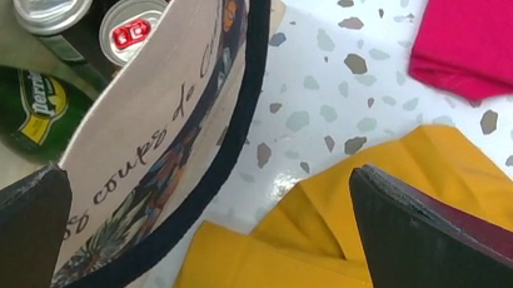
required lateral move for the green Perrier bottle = left
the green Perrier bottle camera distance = 0.315 m
